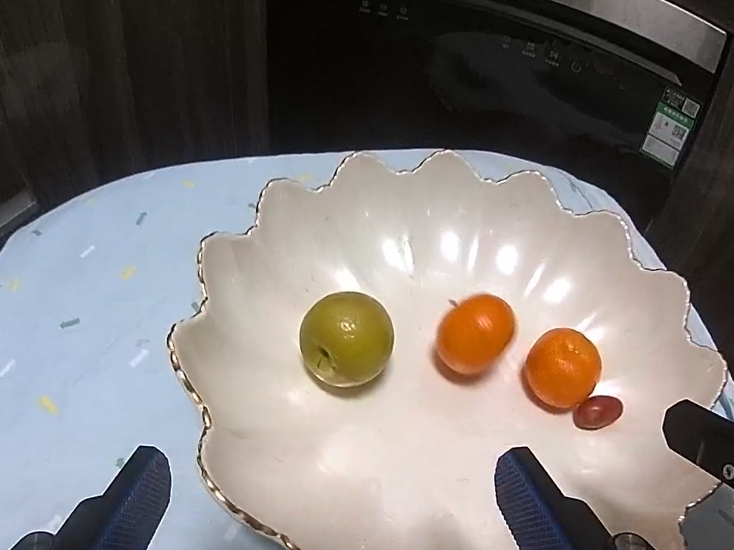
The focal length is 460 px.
To make the green fruit at pixel (347,337) bump the small orange at pixel (562,367) by a sideways shove, should the shove go leftward or rightward, as the camera sees it?
Rightward
A lid slides in horizontally and hides the green fruit at pixel (347,337) only after hiding the small orange at pixel (562,367). From which side of the image does it enter: left or right?
Right
